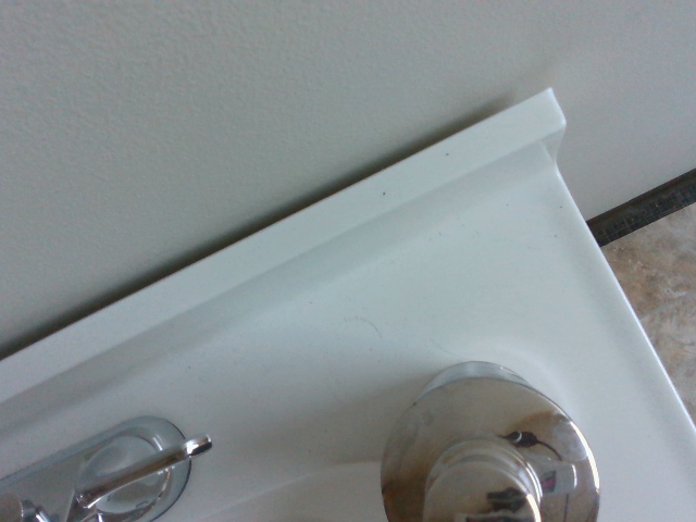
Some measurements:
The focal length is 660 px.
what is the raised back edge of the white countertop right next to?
a plain, lightly textured wall
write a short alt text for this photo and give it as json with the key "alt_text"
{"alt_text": "tilted close-up of a white sink top against a pale wall, with shiny chrome fittings near the bottom"}
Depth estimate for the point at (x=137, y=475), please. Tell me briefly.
Approximately 0.260 metres.
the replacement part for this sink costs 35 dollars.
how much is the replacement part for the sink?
the replacement part costs 35 dollars.
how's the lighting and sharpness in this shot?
the light is soft and a bit dim, and the picture looks slightly soft and grainy.
